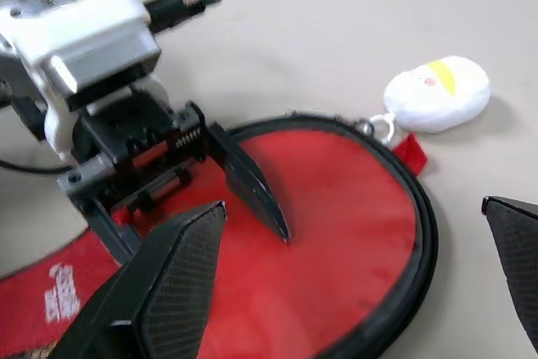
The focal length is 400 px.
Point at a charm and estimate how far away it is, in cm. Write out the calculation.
Position in the image: (437, 94)
Edges: (392, 112), (488, 79)
Apparent size = sqrt((488 - 392)^2 + (112 - 79)^2) = 102 px
Real size: about 6.5 cm
Distance from the camera = focal length * real size / apparent size = 400 * 6.5 / 102 = 25.5 cm
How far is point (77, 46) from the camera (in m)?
0.14
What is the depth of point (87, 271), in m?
0.21
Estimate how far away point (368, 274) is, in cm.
19.4
